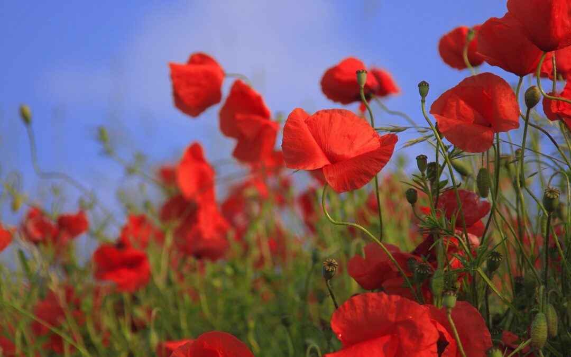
Query: How much distance separates the camera from the red poppy flower at (336, 147)? Use a full sentence.
Result: The estimated depth of the red poppy flower at (336, 147) from the camera is 23.8 in.
